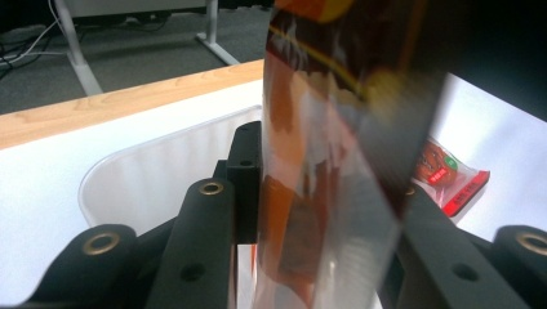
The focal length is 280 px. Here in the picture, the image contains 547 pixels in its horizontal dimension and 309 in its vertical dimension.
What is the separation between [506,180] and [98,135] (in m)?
0.46

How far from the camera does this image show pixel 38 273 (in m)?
0.18

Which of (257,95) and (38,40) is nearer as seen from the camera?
(257,95)

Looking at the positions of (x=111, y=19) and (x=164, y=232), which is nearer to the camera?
(x=164, y=232)

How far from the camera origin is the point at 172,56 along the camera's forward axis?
5.598 ft

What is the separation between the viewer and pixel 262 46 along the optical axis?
1.99 metres

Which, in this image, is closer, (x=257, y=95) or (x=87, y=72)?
(x=257, y=95)

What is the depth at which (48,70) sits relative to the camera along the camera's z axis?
1.43 metres

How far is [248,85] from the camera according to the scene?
38.0cm

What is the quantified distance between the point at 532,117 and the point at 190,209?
2.040 feet

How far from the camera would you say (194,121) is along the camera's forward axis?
30.8 cm

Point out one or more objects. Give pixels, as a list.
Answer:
- bin [155,174]
- bag [323,148]

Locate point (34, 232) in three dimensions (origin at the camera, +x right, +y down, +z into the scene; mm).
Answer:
(-170, 55, 197)

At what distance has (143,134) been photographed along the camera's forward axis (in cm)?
28.1

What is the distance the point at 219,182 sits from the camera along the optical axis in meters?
0.08

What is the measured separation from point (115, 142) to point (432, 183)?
31.7 centimetres

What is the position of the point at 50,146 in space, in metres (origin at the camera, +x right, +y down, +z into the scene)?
(-0.201, -0.008, 0.251)

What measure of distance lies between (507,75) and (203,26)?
191.4 cm
